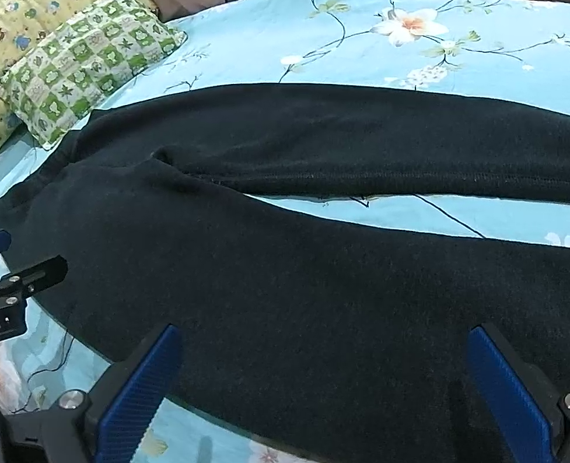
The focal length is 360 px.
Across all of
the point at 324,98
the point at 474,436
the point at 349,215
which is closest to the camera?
the point at 474,436

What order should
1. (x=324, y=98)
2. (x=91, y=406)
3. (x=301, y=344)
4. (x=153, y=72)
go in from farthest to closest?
(x=153, y=72) > (x=324, y=98) > (x=301, y=344) > (x=91, y=406)

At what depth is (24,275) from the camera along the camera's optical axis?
177 millimetres

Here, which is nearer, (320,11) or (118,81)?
(320,11)

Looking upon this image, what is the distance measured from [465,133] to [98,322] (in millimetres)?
293

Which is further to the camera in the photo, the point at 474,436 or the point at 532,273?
the point at 532,273

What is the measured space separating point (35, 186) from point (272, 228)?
0.366 m

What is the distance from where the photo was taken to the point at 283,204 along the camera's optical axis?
0.249 meters

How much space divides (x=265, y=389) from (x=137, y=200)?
205 mm

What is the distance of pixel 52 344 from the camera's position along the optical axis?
0.228 meters

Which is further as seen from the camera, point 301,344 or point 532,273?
point 301,344

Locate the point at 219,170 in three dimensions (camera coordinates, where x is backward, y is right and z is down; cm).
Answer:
(-28.7, -5.4, -4.9)

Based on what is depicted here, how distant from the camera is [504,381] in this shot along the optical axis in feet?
0.250

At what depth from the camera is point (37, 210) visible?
0.356m

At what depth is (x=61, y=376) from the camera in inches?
8.13

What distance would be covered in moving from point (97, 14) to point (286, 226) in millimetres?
653

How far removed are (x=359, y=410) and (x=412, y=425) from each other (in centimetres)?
2.4

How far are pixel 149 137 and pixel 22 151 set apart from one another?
37.6 cm

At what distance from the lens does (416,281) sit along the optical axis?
0.524 feet

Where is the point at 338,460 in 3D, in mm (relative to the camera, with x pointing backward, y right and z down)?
(-125, 20, 95)

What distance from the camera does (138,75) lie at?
1.916 ft

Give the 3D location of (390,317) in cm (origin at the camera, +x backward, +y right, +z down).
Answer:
(-15.6, 4.7, 4.0)

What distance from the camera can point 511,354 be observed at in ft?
0.264
